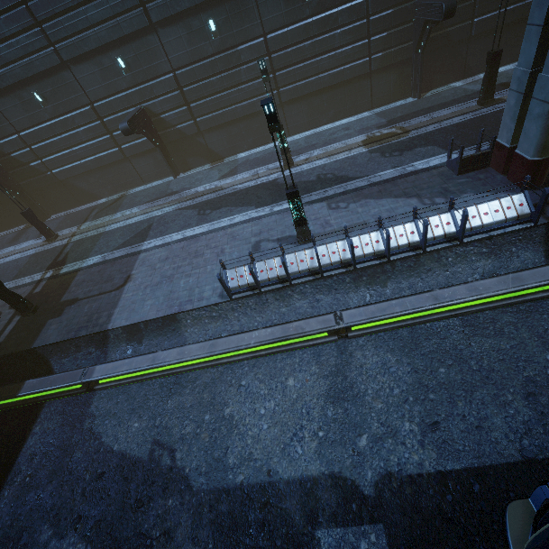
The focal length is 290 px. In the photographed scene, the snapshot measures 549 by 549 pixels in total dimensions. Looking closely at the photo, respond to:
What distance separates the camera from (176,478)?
8.31m

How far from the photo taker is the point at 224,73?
18.3m

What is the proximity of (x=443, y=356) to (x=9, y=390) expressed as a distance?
53.6 ft

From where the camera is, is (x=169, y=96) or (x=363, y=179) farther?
(x=169, y=96)

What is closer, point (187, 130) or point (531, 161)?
point (531, 161)

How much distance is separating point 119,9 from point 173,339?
18351 millimetres

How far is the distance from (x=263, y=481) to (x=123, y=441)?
16.9 ft

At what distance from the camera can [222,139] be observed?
69.5ft

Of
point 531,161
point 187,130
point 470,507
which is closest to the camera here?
point 470,507

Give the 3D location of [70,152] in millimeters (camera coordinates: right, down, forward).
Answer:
(-14834, -8860, 20999)

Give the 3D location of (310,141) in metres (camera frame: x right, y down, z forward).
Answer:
(2.44, -9.04, 19.63)

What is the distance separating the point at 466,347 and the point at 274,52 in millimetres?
19222

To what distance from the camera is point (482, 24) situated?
1738 centimetres

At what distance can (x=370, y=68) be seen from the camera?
18.9m

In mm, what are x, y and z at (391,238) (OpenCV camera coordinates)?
(4163, -1281, 10280)

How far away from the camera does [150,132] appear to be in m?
19.4

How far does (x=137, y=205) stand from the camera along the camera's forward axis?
20.6 m

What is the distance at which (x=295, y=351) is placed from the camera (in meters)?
10.1

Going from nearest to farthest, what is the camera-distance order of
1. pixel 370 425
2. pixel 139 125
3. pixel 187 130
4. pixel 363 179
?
pixel 370 425 < pixel 363 179 < pixel 139 125 < pixel 187 130

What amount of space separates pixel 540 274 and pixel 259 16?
750 inches

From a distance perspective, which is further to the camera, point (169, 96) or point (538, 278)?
point (169, 96)

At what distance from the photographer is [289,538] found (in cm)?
670

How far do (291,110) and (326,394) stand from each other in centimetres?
1886
